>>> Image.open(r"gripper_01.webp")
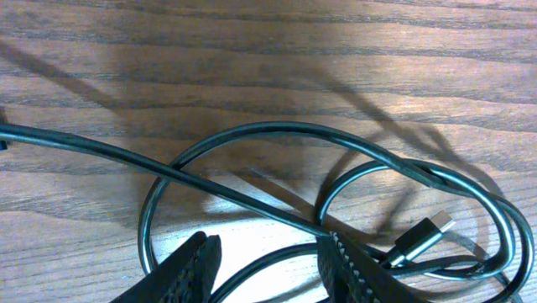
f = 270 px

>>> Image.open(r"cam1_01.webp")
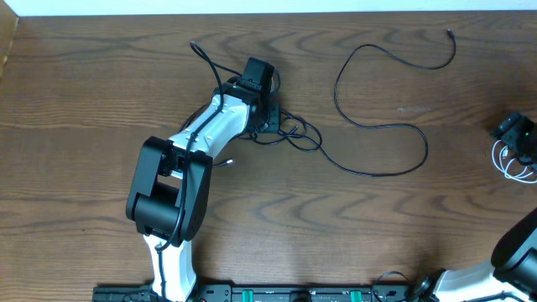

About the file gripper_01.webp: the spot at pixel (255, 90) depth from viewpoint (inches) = 4.2
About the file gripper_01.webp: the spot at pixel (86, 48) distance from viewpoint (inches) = 3.7
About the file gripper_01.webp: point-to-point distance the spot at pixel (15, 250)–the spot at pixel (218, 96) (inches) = 3.8
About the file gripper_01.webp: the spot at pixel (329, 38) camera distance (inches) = 4.3
